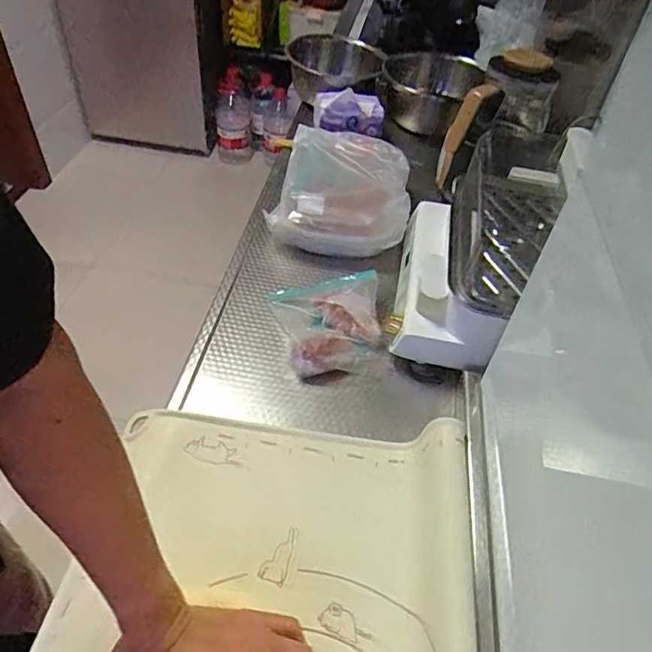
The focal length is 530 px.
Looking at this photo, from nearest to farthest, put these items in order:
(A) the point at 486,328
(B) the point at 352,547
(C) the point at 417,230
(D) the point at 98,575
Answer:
1. (D) the point at 98,575
2. (B) the point at 352,547
3. (A) the point at 486,328
4. (C) the point at 417,230

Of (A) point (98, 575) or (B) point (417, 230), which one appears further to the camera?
(B) point (417, 230)

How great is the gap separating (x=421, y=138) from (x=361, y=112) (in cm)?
15.7

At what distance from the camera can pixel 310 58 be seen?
4.070ft

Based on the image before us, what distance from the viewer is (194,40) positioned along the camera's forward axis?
7.683 feet

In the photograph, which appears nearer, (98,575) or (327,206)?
(98,575)

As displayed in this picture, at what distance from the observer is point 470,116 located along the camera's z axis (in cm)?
90.9

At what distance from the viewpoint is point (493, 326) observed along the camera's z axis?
61.8 centimetres

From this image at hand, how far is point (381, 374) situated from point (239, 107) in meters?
2.07

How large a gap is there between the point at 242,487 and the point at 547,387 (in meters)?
0.42

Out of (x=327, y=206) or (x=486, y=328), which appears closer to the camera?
(x=486, y=328)

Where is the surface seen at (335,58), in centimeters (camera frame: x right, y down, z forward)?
(2.1, -60.0, 118.8)

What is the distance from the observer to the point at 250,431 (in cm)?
61.1

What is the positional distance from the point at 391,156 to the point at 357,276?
0.28 meters

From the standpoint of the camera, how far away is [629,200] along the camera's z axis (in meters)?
0.82

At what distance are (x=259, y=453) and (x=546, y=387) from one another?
1.296 feet

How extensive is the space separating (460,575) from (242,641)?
210 millimetres

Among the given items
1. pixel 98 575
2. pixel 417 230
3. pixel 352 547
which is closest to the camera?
pixel 98 575

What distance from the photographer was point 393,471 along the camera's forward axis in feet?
1.93

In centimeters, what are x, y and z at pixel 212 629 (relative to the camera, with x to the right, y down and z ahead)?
(-8.8, 23.4, 40.9)

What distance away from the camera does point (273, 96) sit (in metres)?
2.31

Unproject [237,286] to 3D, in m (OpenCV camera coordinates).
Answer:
(-0.131, -0.059, 0.787)

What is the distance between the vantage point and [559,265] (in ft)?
2.60
